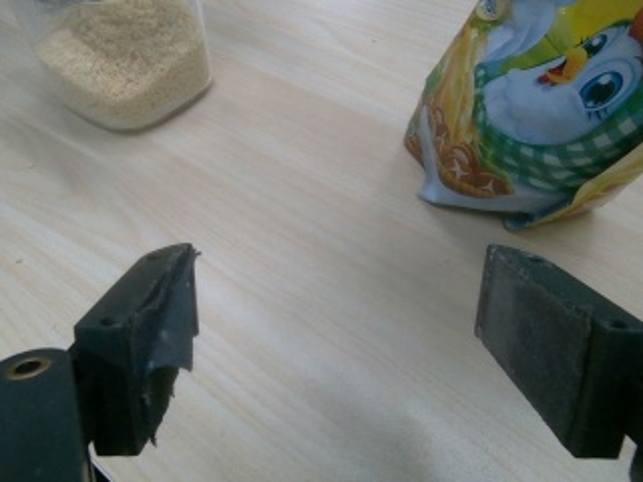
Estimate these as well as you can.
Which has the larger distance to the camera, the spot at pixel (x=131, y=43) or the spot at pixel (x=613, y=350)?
spot at pixel (x=131, y=43)
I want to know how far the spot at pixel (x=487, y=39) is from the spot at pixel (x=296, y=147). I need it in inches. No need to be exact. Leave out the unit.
4
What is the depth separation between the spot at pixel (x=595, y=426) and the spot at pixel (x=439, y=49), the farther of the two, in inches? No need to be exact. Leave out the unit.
8
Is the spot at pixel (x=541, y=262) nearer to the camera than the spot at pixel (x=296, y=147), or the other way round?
spot at pixel (x=541, y=262)
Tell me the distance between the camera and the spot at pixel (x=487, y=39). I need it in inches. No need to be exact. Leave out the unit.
6
